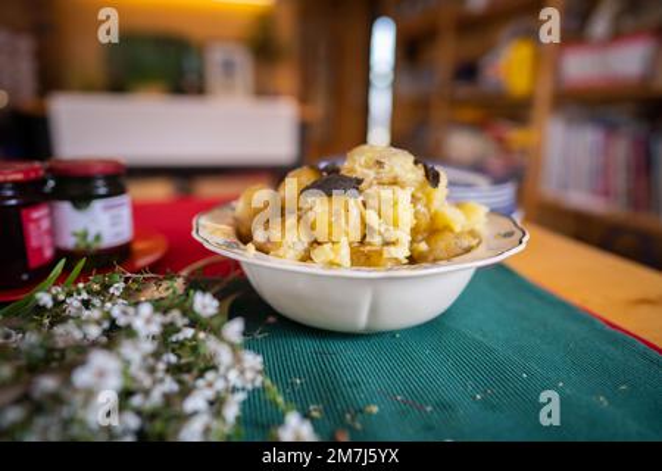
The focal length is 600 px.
How far is the glass jar at pixel [90, 211] to the white ceramic bowl at pixel [358, 283]? [cm] Tell me briefly. They're about 26.1 cm apart.
Please determine how far apart the potato salad at pixel [359, 212] and pixel [561, 399] are. [cm] Tell me briefly. 18.2 cm or so.
From where this photo was taken, how far away is pixel [290, 245]? [cm] Tell me briefly. Depth: 42.8 cm.
Is the white ceramic bowl at pixel [358, 283] less than 70 cm out from the lens? Yes
How far is it from the jar lid at pixel [86, 167] over to pixel [387, 181]? [cm] Tell me briefly. ~26.5 cm
Tell me the distance from the camera to the jar lid at pixel [86, 167]. [cm] Tell me briefly. The depth is 52.2 cm.
